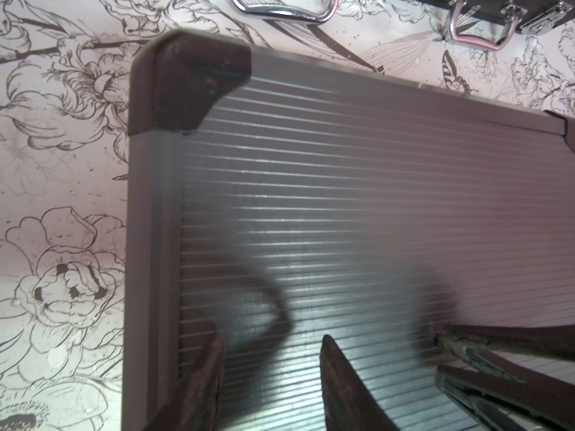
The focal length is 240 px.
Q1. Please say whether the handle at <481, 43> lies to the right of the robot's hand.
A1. Yes.

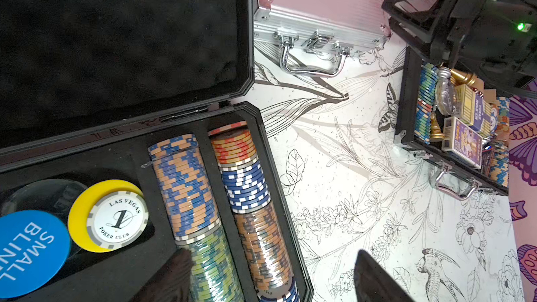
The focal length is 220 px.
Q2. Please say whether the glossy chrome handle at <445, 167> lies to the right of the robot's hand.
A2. Yes.

